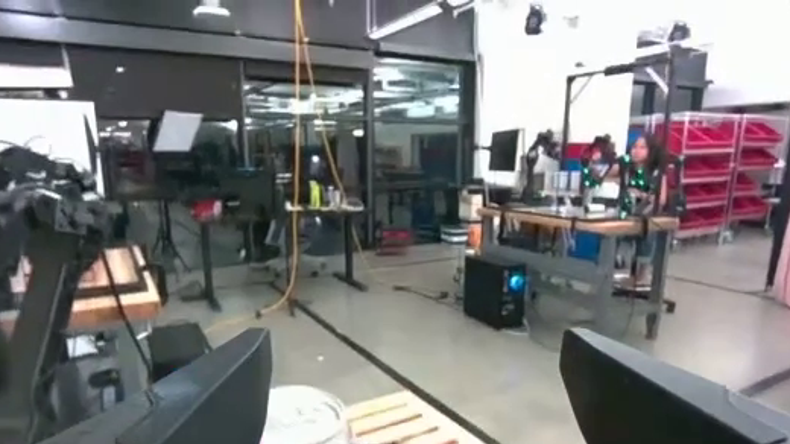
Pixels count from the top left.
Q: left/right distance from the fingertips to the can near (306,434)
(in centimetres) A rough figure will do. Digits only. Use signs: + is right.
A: -5
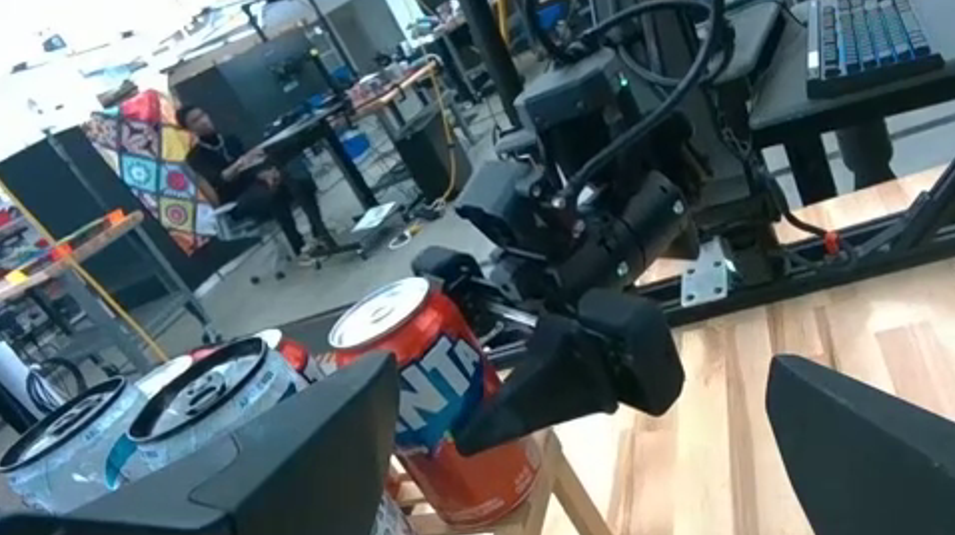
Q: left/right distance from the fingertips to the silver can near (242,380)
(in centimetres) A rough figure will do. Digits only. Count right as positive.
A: -11
